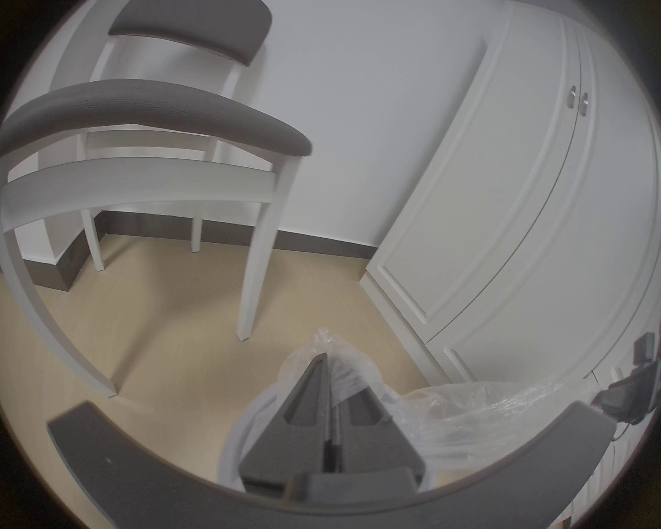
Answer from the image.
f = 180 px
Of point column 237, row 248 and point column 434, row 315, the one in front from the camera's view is point column 434, row 315.
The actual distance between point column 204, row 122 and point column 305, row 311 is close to 53.5 cm.
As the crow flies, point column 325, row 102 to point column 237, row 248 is 61.6 cm.
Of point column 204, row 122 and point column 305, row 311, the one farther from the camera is point column 305, row 311.
